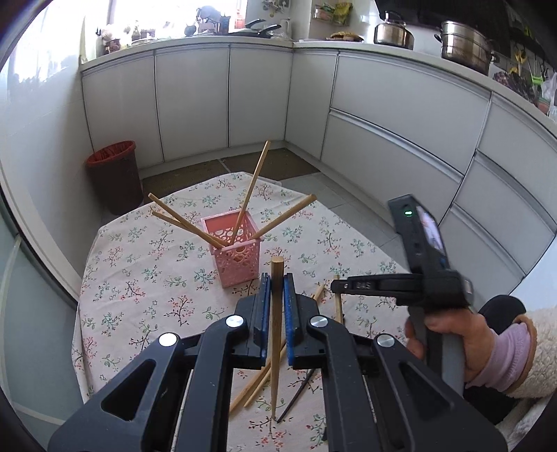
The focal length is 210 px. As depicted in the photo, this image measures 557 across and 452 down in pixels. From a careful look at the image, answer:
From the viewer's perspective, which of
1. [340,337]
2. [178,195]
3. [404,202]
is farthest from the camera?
[178,195]

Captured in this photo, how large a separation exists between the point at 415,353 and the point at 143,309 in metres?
0.383

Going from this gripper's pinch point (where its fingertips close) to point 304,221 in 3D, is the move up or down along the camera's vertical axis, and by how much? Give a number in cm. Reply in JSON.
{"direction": "up", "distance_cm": 4.8}

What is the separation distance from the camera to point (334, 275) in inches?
15.12

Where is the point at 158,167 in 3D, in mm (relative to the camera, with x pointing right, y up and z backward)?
(-699, 354, -1079)

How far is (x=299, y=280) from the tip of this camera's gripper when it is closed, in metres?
0.252

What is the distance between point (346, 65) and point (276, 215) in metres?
0.840

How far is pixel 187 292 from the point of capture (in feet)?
1.086

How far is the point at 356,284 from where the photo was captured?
19.1 cm

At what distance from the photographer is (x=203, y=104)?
0.980 metres

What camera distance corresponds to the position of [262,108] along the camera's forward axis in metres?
1.179

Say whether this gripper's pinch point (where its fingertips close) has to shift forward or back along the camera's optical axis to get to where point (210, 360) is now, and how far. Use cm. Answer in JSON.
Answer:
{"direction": "back", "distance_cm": 7.5}

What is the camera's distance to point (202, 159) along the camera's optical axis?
121.7 centimetres

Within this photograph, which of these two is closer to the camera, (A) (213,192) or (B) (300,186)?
(A) (213,192)

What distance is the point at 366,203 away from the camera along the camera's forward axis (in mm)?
1025

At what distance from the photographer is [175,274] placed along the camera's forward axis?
35.5cm

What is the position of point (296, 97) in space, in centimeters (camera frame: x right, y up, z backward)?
(11.0, 80.2, -114.6)

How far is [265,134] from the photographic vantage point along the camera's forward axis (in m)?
1.320

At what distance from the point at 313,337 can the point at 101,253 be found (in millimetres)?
503

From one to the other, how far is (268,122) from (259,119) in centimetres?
7.3

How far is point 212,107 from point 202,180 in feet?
1.391

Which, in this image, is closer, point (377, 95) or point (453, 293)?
point (453, 293)

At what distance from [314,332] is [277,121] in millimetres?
1425

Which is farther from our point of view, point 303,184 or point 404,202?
point 303,184

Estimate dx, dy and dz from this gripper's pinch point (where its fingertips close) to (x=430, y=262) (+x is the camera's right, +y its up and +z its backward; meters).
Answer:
(0.127, 0.006, -0.014)

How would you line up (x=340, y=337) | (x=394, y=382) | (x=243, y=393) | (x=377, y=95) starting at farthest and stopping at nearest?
(x=377, y=95)
(x=243, y=393)
(x=340, y=337)
(x=394, y=382)

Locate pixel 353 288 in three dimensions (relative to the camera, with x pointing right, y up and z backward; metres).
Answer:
(0.072, -0.059, -0.193)
